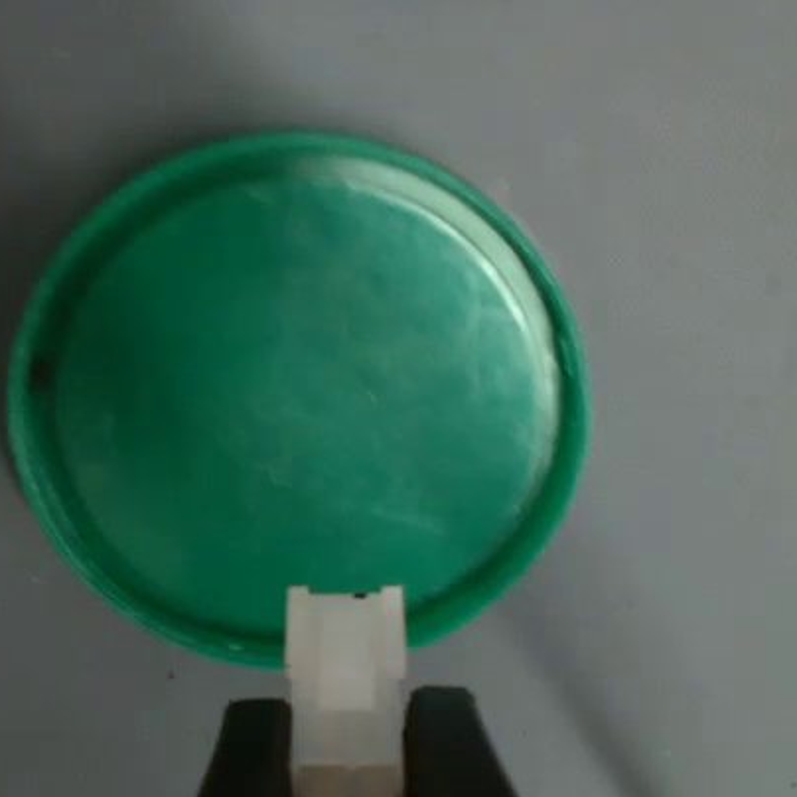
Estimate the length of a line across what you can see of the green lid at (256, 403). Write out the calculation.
Real size ~ 8.9 cm
Opposite edges: (8, 443), (581, 351)
Size in the image = sqrt((581 - 8)**2 + (443 - 351)**2) = 580 px
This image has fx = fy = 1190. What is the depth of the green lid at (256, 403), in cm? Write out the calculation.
Depth = focal length * real size / size in the image = 1190 * 8.9 / 580 = 18.3 cm
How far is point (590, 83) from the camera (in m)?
0.17
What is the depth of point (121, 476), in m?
0.19
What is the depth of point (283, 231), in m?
0.17
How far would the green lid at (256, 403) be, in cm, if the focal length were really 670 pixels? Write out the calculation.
Depth = focal length * real size / size in the image = 670 * 8.9 / 580 = 10.3 cm
